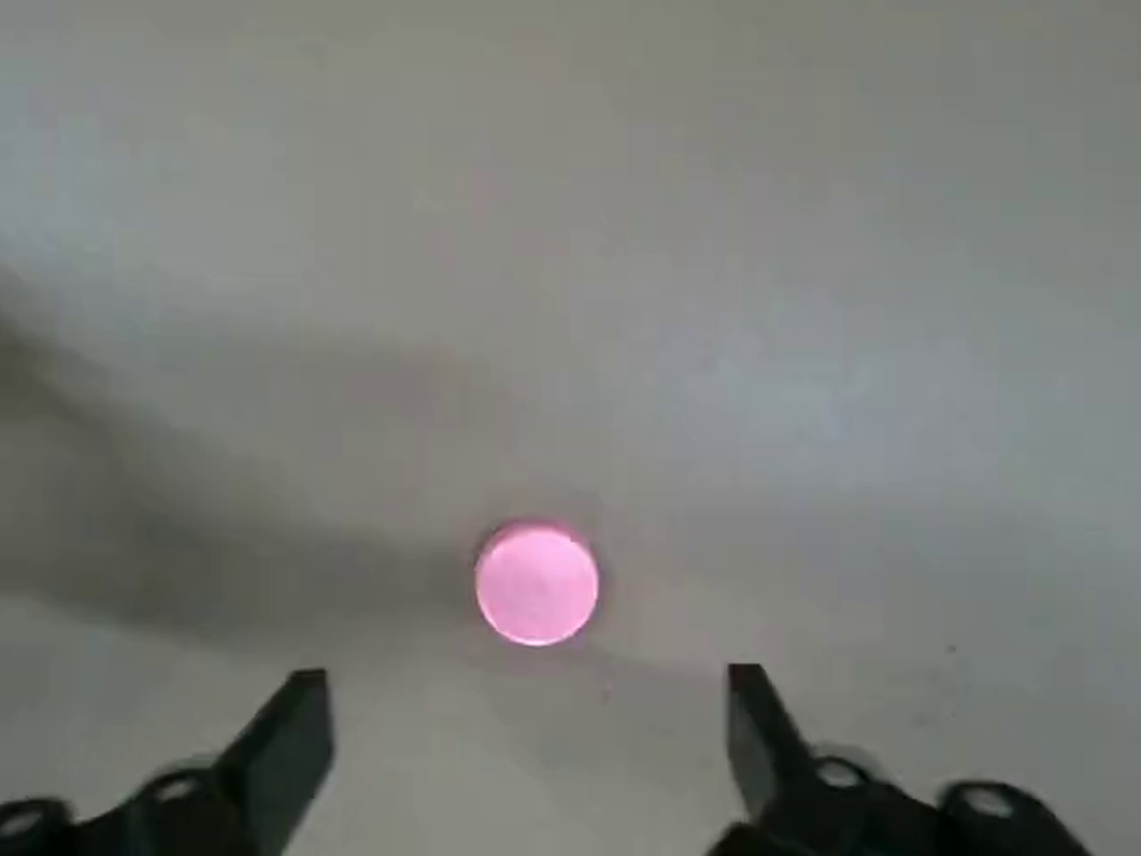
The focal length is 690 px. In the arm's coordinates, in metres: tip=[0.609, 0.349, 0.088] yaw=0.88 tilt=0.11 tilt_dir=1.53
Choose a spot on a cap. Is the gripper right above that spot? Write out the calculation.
Cap: at (537, 578)
Going straight down, the gripper lands at: (528, 585)
Offset right in the picture ≈ 0.002 m
Offset up in the picture ≈ 0.002 m
Picture right, in the arm's axes = (cos(yaw), sin(yaw)) = (cos(0.88), sin(0.88)) = (0.637, 0.771)
Picture up, in the arm's axes = (-sin(yaw), cos(yaw)) = (-0.771, 0.637)
Move = offset right * picture right + offset up * picture up = 0.002 * (0.637, 0.771) + 0.002 * (-0.771, 0.637) = (0.000, 0.003) m
New position = tip + move = (0.609, 0.349) + (0.000, 0.003) = (0.609, 0.352) m
Distance to move = sqrt(0.000^2 + 0.003^2) = 0.003 m
Lined up (within 0.02 m)? 0.003 < 0.02, so yes
